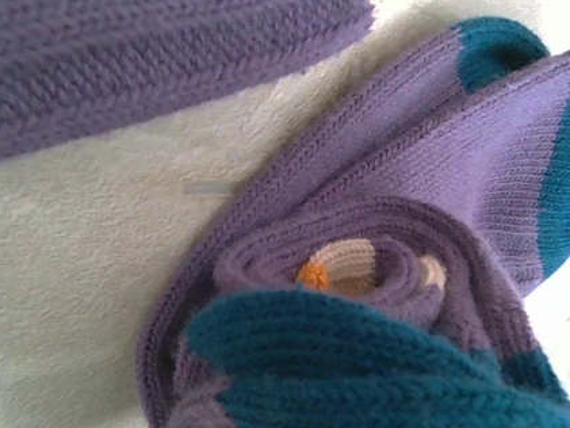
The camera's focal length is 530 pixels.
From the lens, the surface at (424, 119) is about 9.7 centimetres away.
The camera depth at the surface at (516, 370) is 6.8 centimetres.
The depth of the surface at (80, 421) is 8.8 centimetres.
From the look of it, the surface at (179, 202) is 8.4 centimetres from the camera.
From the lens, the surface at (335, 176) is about 9.4 centimetres away.
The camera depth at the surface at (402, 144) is 9.3 centimetres.
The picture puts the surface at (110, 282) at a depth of 8.2 centimetres.
